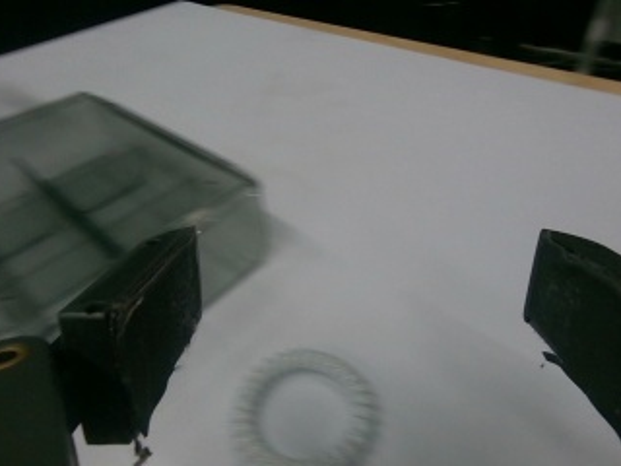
**Question:** How far off is the blurred box @ (57, 233) from whoever took this picture, in cm?
**Answer:** Approximately 25.6 centimetres.

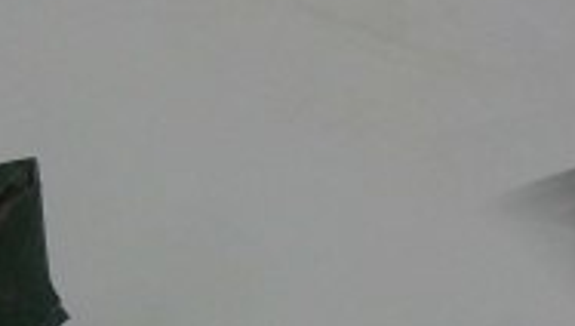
**Question:** How far off is the spot at pixel (259, 299) from whoever took this picture, in cm?
**Answer:** Approximately 17.9 centimetres.

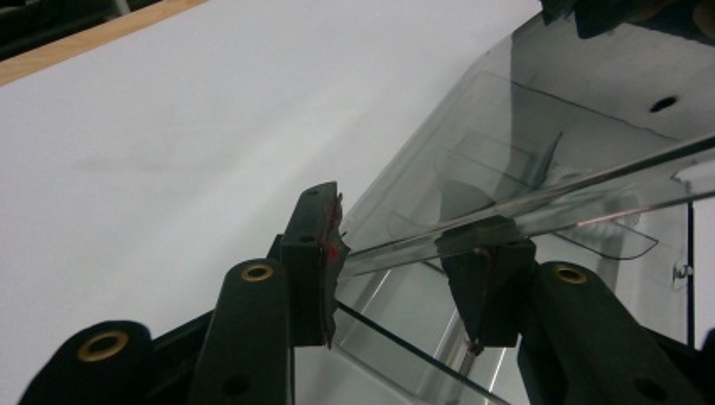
**Question:** How far off is the spot at pixel (297, 81) from whoever took this picture, in cm?
**Answer:** Approximately 29.3 centimetres.

